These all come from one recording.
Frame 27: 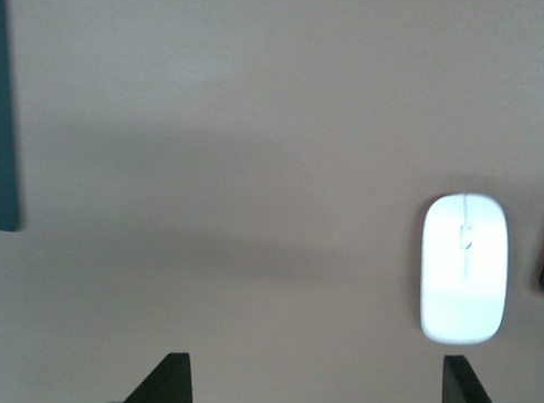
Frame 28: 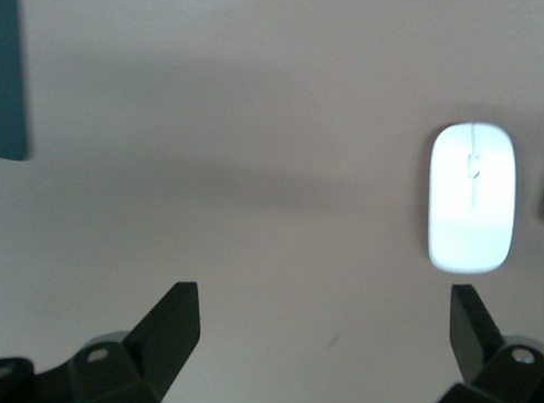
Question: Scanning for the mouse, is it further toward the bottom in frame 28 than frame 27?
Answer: No.

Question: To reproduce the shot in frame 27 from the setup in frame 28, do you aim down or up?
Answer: Up.

